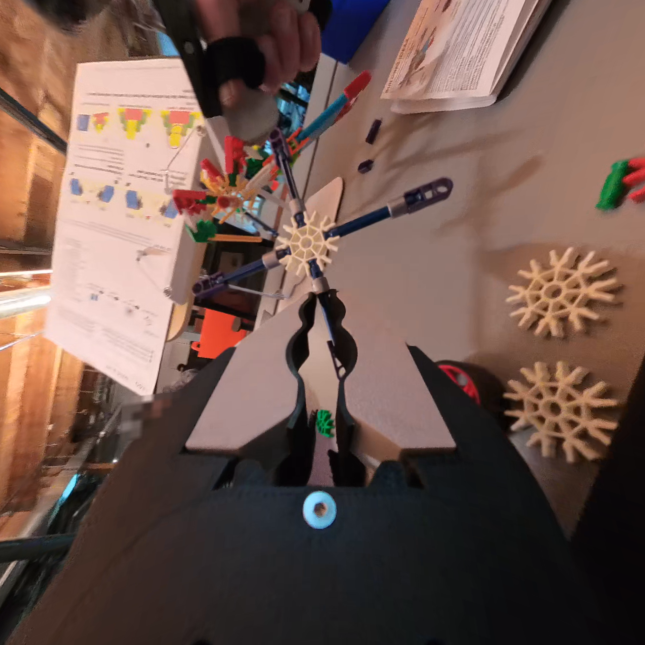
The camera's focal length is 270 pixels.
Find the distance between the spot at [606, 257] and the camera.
Seen from the camera, the spot at [606, 257] lies at a depth of 10.7 cm.
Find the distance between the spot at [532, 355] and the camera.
Seen from the camera, the spot at [532, 355] lies at a depth of 12.3 cm.
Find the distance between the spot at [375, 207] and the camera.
Seen from the camera, the spot at [375, 207] lies at a depth of 27.7 cm.
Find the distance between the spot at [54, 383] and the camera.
Seen from the camera, the spot at [54, 383] lies at a depth of 451.7 cm.
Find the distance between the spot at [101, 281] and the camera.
Seen from the camera, the spot at [101, 281] lies at a depth of 40.3 cm.
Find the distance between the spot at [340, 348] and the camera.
Seen from the camera, the spot at [340, 348] lies at a depth of 10.9 cm.
